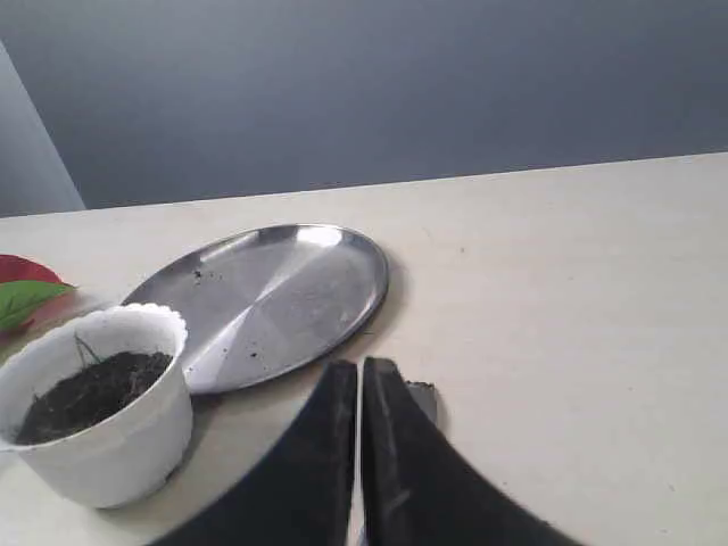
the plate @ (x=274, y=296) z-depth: 521mm
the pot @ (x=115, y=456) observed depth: 319mm
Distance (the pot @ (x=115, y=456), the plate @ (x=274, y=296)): 222mm
